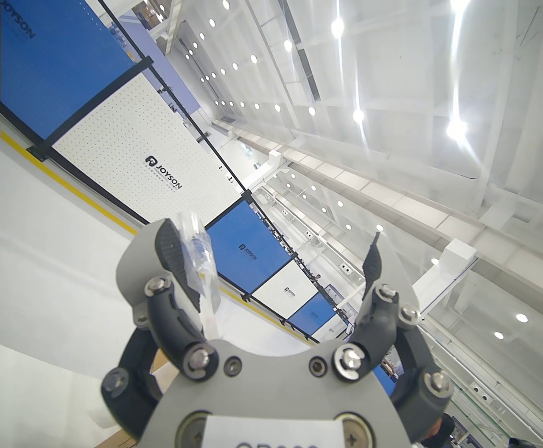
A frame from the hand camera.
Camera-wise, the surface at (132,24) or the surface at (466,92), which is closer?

surface at (466,92)

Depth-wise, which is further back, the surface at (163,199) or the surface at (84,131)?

surface at (163,199)

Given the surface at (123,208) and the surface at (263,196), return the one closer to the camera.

surface at (123,208)

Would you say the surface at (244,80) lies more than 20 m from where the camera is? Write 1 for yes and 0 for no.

0

